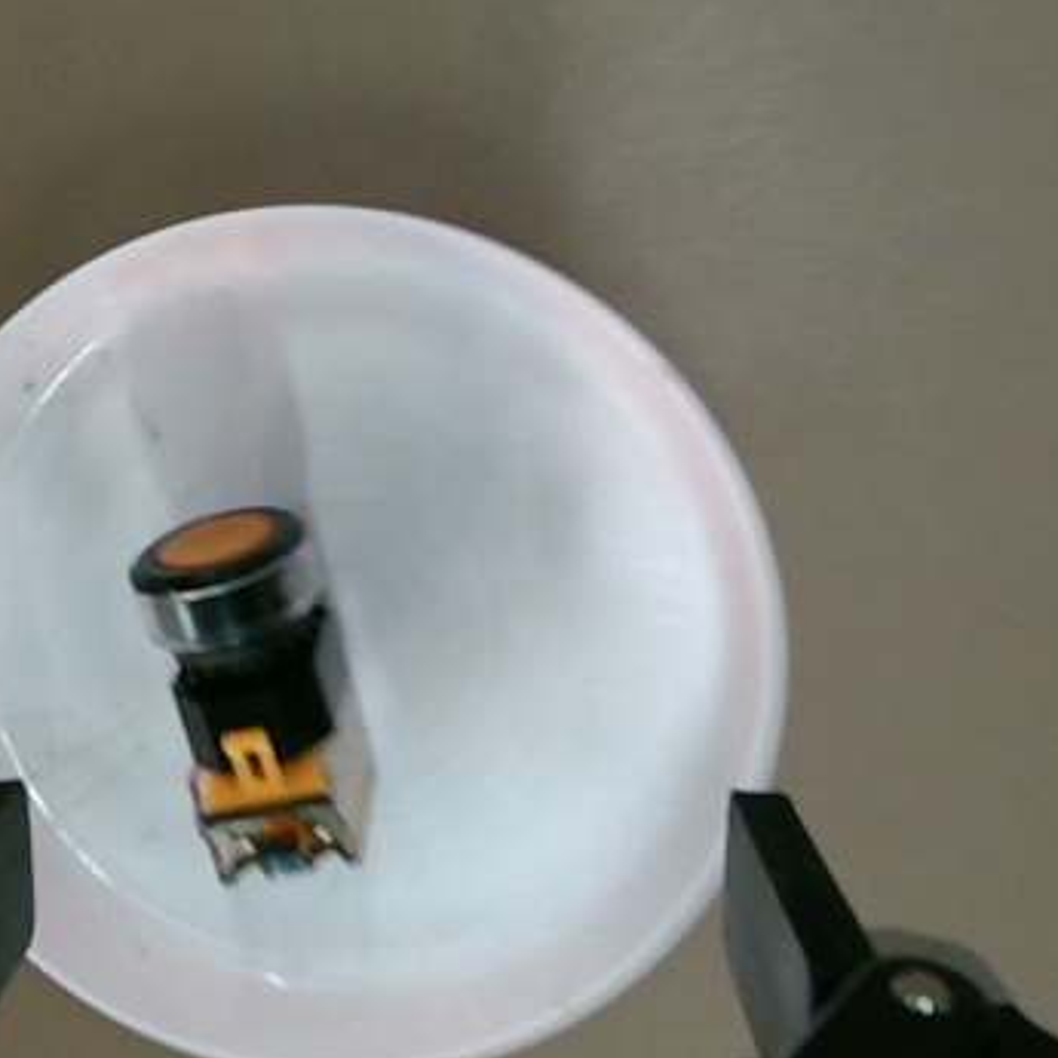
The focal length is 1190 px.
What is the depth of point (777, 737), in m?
0.238
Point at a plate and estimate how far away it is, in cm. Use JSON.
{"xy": [532, 513], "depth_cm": 24.7}
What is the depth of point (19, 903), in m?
0.146
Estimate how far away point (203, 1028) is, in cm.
25.5
